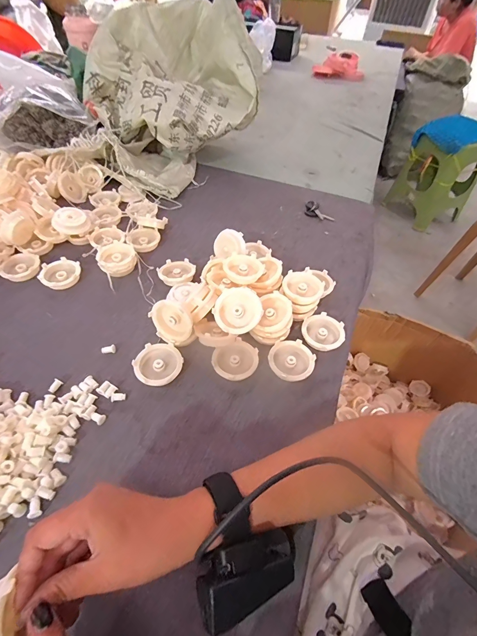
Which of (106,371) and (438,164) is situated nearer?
(106,371)

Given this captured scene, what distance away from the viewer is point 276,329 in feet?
1.308

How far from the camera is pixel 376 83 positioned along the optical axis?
4.153 feet

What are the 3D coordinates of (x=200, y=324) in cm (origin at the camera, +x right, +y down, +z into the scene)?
(-5.2, 0.9, 41.8)

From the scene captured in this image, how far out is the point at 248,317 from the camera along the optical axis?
385 millimetres

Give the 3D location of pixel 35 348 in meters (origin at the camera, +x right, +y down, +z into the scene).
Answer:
(-0.269, 0.041, 0.404)

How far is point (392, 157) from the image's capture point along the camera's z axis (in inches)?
80.65

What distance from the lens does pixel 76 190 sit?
2.007 feet

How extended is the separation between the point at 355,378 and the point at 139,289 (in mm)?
764

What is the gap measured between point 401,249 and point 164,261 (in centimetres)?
154.5

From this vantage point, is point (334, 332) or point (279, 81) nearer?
point (334, 332)

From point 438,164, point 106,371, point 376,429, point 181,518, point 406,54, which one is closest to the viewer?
point 181,518

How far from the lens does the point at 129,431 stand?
34.2cm

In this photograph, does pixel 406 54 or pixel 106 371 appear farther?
pixel 406 54

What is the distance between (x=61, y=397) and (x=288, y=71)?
5.145 feet

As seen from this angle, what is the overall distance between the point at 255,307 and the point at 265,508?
0.218 meters

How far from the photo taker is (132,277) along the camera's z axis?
0.491m

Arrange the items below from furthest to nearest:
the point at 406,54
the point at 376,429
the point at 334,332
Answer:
the point at 406,54 > the point at 334,332 > the point at 376,429

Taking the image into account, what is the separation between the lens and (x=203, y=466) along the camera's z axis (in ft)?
1.040

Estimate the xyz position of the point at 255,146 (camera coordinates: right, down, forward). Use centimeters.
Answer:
(5.0, -49.1, 87.2)

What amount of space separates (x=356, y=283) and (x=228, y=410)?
1.051 ft

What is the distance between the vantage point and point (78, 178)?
61.3cm

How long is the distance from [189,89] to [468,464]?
0.758 metres
